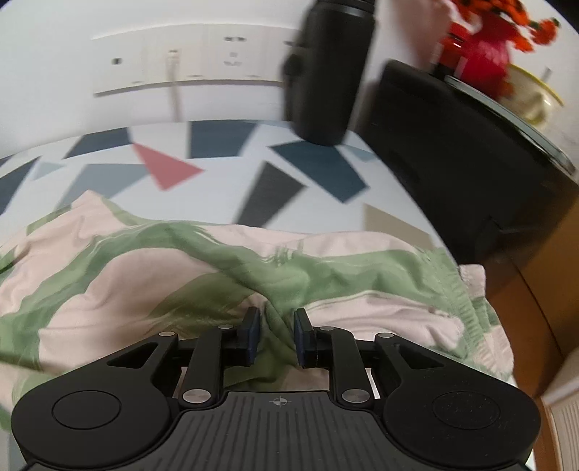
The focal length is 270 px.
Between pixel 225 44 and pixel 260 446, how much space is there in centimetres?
41.1

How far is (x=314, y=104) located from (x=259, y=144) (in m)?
0.091

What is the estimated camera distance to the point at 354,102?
0.313 meters

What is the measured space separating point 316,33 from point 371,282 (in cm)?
29.8

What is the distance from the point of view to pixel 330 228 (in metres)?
0.244

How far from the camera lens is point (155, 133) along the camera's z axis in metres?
0.328

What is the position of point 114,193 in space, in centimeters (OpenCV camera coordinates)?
(-16.6, -6.0, 23.8)

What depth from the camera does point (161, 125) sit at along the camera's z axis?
0.345 m

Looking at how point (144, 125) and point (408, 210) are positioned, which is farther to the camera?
point (144, 125)

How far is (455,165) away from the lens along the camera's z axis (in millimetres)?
242

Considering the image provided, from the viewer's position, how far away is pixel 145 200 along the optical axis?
9.26 inches

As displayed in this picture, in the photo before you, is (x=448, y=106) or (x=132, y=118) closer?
(x=448, y=106)

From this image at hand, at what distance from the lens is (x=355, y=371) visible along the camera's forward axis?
6.6 cm

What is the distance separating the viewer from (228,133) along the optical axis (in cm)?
34.2

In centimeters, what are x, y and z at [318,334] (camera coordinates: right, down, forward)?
(1.5, 3.0, 9.6)

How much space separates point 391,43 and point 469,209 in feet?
0.918

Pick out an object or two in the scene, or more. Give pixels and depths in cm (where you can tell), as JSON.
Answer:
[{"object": "black bottle", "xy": [325, 71], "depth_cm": 27.9}, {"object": "white cable", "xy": [174, 87]}, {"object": "white socket panel", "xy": [187, 57], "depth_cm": 29.0}]

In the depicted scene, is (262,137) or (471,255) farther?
(262,137)
